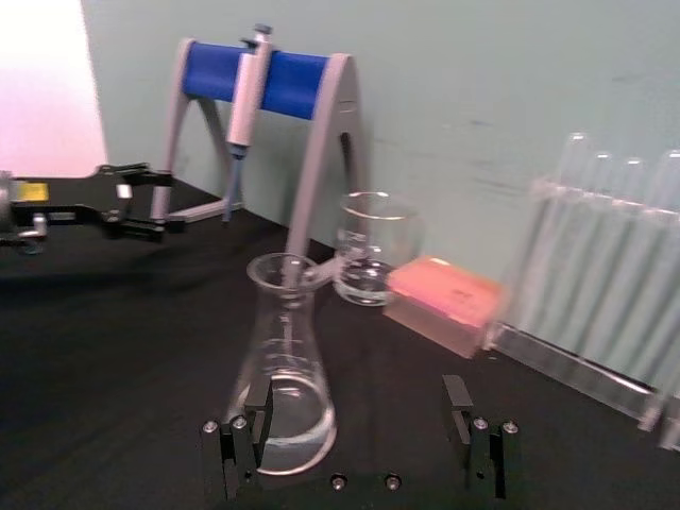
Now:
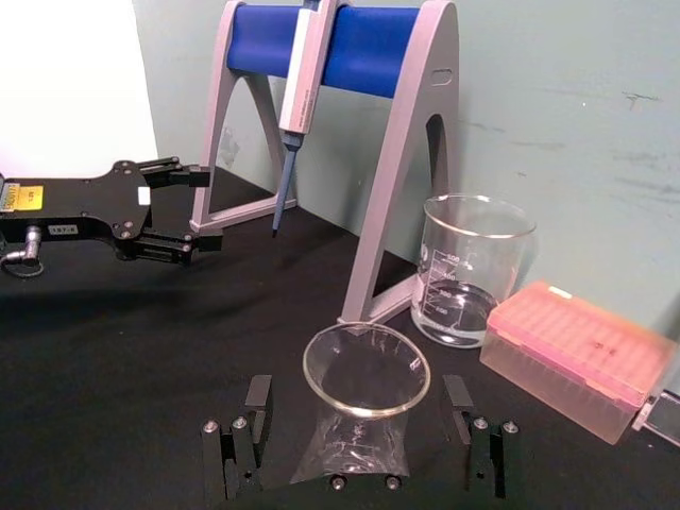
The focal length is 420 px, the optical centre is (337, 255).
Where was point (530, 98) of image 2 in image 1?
[413, 121]
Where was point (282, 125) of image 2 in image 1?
[229, 139]
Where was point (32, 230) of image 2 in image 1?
[38, 215]
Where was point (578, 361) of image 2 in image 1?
[445, 303]
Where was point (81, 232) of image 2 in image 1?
[75, 218]
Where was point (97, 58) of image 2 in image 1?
[49, 75]
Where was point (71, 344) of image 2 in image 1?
[61, 313]
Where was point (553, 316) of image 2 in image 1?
[432, 276]
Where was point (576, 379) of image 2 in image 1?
[443, 315]
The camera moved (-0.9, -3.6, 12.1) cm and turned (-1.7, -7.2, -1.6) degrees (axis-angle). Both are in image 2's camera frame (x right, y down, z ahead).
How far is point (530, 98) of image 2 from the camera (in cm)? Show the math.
Same point in image 1: (413, 121)
Lens distortion: small
Without the rotation = (413, 121) rotated by (1.7, 7.2, 1.6) degrees = (474, 106)
Shift in x = 474 - 530 = -56 px
Pixels from centre = 474 - 337 = 137 px
Depth = (focal length * move right - pixels from centre * move ahead) / shift = (420 * (-0.9) - 137 * 12.1) / (-56) = (-378 - 1657.7) / (-56) = -2035.7 / (-56) = 36.4 cm
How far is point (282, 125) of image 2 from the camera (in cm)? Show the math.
Same point in image 1: (229, 139)
Lens distortion: small
Without the rotation = (229, 139) rotated by (1.7, 7.2, 1.6) degrees = (286, 126)
Shift in x = 286 - 282 = 4 px, too small to triangulate
Estimated depth ≈ 38.3 cm
